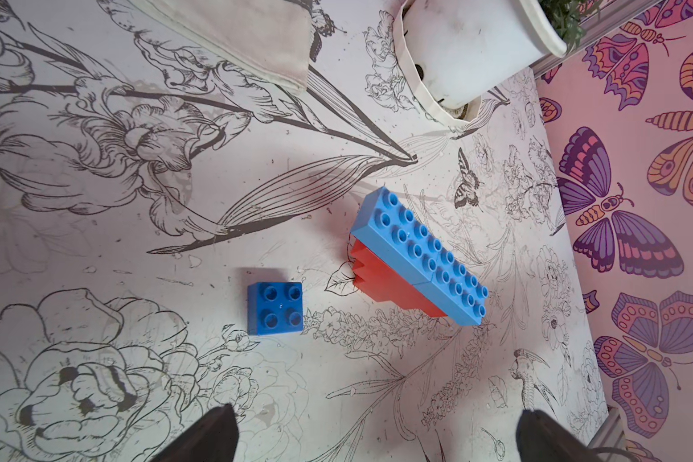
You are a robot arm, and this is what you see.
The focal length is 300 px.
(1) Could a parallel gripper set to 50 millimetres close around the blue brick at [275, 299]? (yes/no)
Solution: yes
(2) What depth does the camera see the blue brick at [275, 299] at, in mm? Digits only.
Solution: 193
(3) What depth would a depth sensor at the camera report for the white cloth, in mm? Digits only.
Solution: 240
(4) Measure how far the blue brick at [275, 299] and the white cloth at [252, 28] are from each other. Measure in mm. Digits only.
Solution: 205
